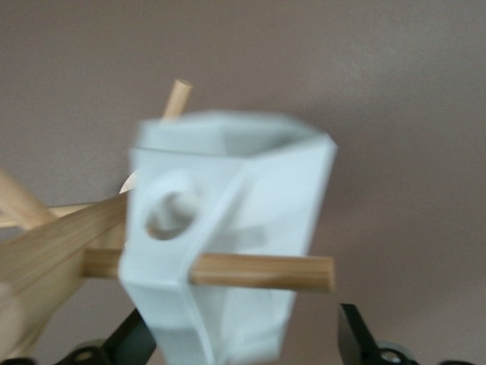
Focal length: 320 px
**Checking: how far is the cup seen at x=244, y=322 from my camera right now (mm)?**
152

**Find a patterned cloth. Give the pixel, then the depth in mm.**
patterned cloth not found

